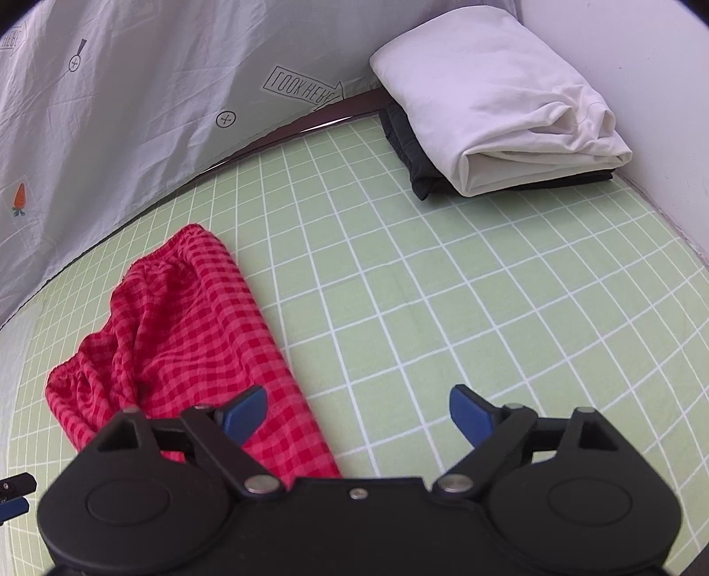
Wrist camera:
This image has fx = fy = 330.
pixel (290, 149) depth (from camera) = 18.2 inches
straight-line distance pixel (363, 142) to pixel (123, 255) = 15.5 inches
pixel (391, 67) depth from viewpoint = 13.6 inches
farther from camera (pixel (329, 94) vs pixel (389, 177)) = pixel (329, 94)
